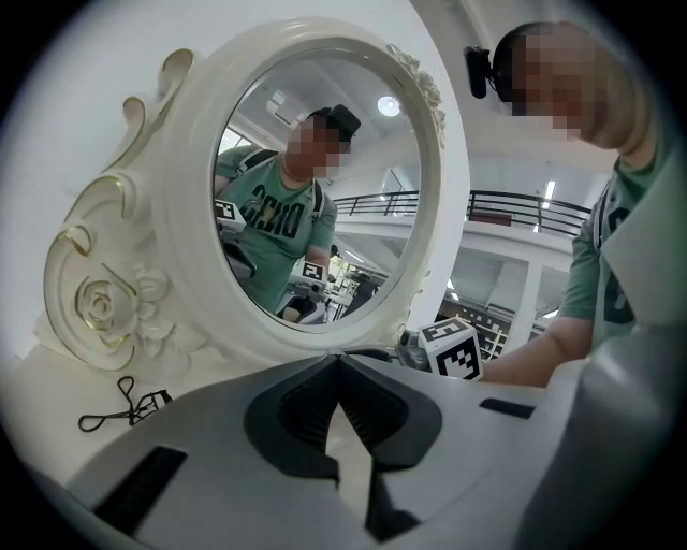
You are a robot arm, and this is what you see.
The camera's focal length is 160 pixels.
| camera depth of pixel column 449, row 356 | 14 cm. |
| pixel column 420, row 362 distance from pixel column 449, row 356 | 3 cm. |
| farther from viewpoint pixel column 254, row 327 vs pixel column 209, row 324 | Pixel column 254, row 327. |
